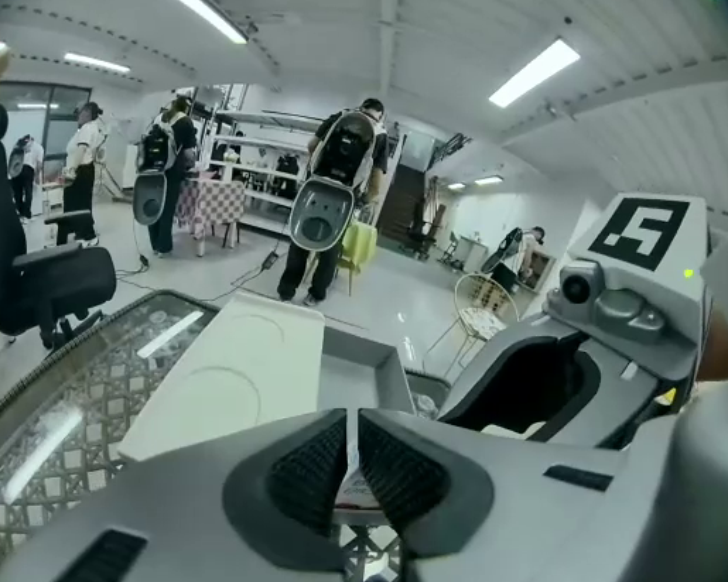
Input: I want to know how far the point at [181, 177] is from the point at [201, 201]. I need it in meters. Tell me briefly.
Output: Best guess: 0.3 m.
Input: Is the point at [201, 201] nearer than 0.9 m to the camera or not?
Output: no
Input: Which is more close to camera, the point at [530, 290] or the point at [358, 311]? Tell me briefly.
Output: The point at [358, 311], by the look of it.
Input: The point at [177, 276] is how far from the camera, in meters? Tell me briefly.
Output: Roughly 1.4 m from the viewpoint.
